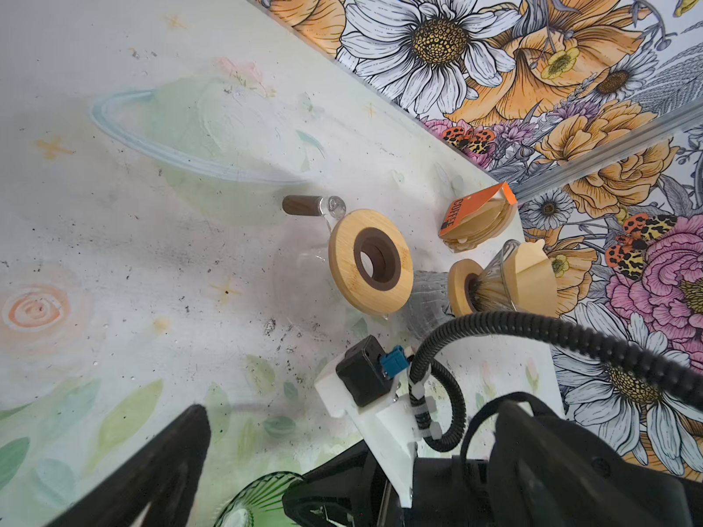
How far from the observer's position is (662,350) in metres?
0.641

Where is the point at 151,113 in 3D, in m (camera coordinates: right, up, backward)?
(-0.216, 0.152, -0.318)

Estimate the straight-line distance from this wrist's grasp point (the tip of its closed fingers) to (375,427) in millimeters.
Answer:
115

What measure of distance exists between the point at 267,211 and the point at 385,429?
27.0 centimetres

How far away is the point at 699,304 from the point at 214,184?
93.7 centimetres

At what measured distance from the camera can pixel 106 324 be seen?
251 millimetres

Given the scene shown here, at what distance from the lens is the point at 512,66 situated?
1.914 ft

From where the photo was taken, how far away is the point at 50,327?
0.758 feet

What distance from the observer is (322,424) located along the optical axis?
0.339m

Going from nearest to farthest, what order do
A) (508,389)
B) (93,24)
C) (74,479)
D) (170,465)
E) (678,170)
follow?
1. (170,465)
2. (74,479)
3. (93,24)
4. (508,389)
5. (678,170)

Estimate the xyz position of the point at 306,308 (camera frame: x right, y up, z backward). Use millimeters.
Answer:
(-55, -51, -366)

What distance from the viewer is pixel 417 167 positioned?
61.0 cm

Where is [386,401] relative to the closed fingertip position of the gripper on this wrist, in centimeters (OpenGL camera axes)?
(2.3, -3.5, -9.8)

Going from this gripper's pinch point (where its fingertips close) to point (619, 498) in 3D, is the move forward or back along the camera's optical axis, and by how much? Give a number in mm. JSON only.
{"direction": "back", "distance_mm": 35}

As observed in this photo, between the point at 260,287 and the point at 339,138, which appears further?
the point at 339,138

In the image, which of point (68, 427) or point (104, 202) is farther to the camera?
point (104, 202)

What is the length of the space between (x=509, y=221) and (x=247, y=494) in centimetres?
56.8

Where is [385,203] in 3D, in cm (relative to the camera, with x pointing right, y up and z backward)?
(6.0, 9.9, -51.5)

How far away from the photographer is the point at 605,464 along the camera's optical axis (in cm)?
13.5

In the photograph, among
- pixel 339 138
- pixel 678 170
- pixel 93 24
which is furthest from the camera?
pixel 678 170

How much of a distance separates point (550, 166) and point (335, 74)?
0.694 m

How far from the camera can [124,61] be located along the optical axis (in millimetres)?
316

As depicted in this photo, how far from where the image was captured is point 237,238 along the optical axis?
0.338 metres

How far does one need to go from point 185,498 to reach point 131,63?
1.322 feet

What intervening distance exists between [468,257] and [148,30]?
619 millimetres

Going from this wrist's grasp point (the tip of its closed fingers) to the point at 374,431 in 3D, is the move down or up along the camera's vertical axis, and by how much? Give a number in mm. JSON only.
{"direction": "down", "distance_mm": 54}
